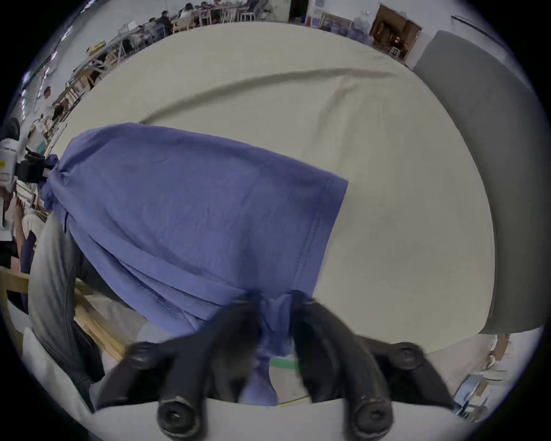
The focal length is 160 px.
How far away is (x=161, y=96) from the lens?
0.51m
